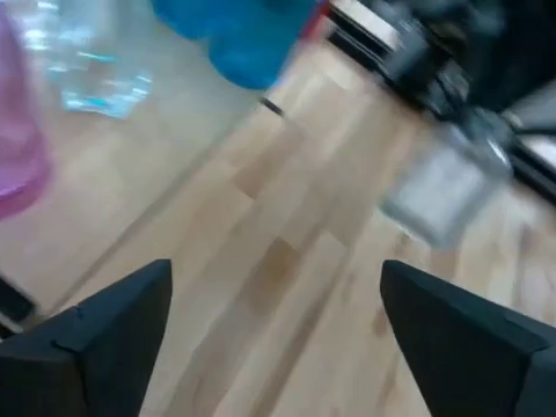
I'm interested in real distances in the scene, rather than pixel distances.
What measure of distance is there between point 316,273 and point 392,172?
0.736 ft

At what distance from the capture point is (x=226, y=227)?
1.337 ft

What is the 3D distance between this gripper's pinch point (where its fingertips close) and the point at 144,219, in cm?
13.9

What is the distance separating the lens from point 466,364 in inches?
2.97

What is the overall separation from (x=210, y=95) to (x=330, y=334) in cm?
26.6

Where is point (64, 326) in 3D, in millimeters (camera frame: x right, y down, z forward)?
(-38, 21, 63)

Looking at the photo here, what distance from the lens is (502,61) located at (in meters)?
0.284

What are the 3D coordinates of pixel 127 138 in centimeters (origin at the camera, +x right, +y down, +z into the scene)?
(-9.9, -4.6, 24.1)

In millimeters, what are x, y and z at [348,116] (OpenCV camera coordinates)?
(106, -141, 587)

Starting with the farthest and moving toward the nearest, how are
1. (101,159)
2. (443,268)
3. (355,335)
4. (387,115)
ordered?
(387,115) → (443,268) → (355,335) → (101,159)

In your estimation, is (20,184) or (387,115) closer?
(20,184)

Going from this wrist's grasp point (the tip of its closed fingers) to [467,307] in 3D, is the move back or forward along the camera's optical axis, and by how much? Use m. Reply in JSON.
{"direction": "back", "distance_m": 0.032}

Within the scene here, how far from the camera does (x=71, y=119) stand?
9.05 inches

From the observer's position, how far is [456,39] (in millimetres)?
337

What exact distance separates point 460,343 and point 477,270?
0.514m

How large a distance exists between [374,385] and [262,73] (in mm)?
321

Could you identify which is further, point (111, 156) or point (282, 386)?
point (282, 386)

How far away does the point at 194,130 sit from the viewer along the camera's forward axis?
266mm

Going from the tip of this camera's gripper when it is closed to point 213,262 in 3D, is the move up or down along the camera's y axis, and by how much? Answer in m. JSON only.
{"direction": "down", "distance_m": 0.035}

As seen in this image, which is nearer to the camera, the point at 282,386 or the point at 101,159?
the point at 101,159

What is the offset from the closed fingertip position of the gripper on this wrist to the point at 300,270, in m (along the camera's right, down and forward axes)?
(0.023, 0.049, 0.309)

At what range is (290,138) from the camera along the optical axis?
514mm

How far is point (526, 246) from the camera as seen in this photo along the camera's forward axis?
1.973 feet

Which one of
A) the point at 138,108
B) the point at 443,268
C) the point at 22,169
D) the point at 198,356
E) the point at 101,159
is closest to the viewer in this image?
the point at 22,169

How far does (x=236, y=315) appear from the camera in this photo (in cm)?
36.4

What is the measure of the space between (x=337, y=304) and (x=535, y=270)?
354 mm

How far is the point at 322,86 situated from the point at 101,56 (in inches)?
15.66
